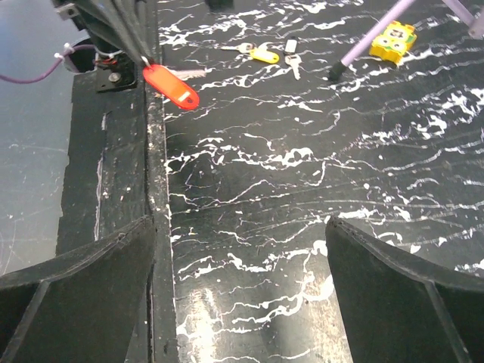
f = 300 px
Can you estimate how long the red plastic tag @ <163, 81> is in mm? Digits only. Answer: 50
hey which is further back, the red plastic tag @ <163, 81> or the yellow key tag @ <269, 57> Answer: yellow key tag
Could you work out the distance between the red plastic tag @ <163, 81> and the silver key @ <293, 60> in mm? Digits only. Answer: 312
